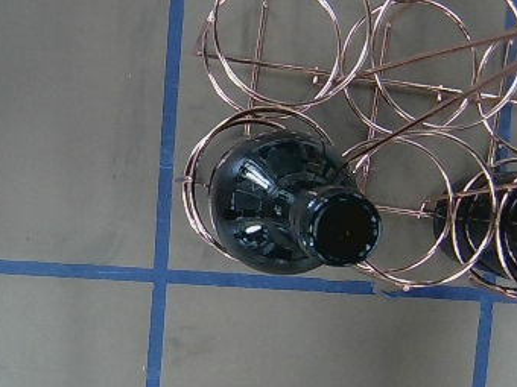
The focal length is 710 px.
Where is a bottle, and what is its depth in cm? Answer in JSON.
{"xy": [292, 216], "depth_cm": 26.9}
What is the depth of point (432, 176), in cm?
49.4
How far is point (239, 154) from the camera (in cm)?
33.7
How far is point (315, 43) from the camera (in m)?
0.48
